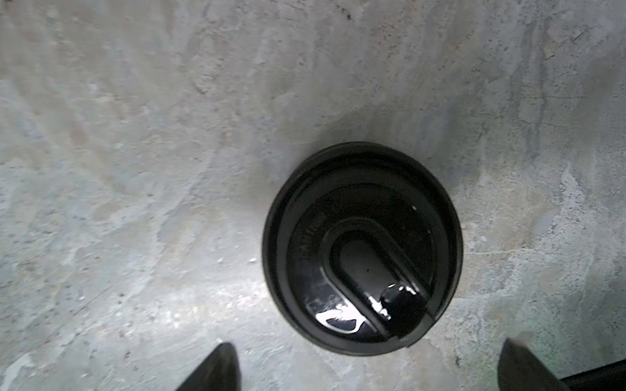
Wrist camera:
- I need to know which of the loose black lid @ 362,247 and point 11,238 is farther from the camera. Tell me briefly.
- It would be point 11,238.
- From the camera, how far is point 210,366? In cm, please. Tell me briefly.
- 9.2 centimetres.
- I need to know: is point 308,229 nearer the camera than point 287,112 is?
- yep
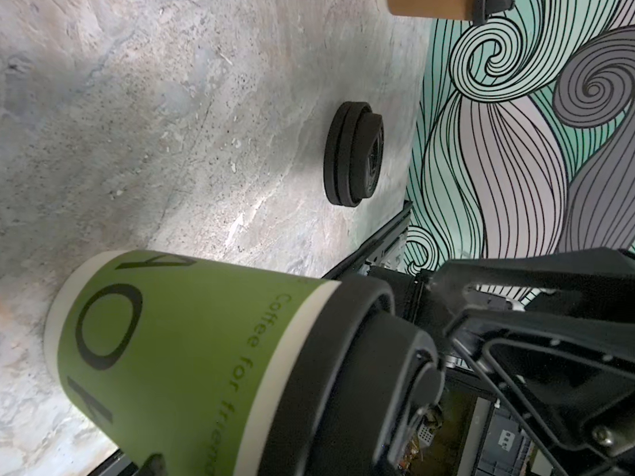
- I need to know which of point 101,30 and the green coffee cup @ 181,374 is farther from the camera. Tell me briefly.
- It would be point 101,30.
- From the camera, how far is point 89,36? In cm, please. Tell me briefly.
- 12.8 centimetres.
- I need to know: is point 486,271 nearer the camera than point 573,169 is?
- yep
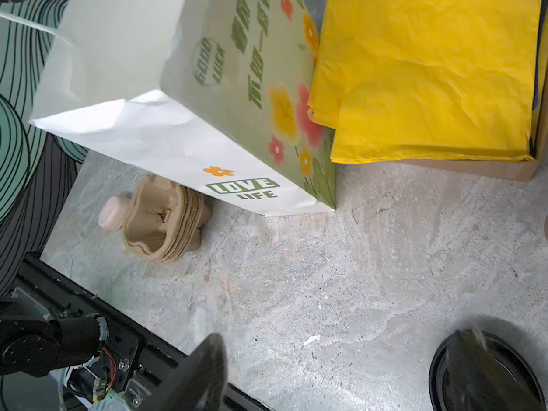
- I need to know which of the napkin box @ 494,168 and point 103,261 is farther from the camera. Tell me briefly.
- It would be point 103,261.
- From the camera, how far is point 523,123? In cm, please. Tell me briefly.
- 24.9 centimetres.
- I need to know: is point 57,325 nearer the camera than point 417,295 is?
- nope
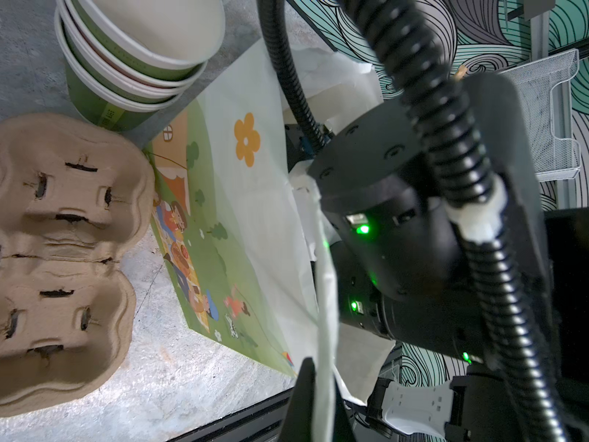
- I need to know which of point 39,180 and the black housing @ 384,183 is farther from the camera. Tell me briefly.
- It would be point 39,180.
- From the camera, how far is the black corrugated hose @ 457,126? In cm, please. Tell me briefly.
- 4.8 centimetres.
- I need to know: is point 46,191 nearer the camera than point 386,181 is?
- nope
